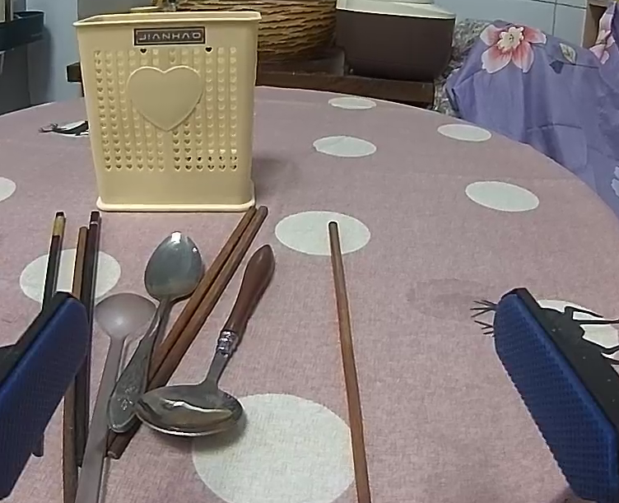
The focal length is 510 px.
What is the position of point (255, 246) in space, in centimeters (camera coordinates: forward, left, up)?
(36.4, 3.9, 0.3)

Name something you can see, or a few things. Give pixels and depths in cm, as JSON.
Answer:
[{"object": "wooden-handled spoon", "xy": [207, 393], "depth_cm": 22.7}, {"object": "steel spoon", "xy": [169, 270], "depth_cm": 30.7}, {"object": "translucent spoon", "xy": [108, 385], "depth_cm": 23.5}]

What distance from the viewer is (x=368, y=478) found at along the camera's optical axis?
0.656 ft

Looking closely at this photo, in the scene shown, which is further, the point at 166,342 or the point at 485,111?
the point at 485,111

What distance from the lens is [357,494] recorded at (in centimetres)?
19.2

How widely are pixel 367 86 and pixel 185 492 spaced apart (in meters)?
0.852

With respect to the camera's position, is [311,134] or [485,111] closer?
[311,134]

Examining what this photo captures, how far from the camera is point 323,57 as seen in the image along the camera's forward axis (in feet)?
3.510

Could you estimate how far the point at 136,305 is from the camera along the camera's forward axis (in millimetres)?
290

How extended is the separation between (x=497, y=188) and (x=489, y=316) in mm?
213

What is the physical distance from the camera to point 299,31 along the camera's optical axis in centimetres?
97.1

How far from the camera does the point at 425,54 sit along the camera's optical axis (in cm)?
87.3

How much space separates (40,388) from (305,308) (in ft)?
0.739

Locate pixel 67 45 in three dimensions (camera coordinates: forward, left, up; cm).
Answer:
(102.3, 57.6, 46.5)

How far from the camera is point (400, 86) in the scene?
2.984ft

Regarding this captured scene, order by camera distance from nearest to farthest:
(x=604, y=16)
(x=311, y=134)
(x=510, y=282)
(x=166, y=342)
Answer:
(x=166, y=342) < (x=510, y=282) < (x=311, y=134) < (x=604, y=16)

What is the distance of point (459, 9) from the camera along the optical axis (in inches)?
48.65

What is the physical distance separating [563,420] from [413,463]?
14.1 cm
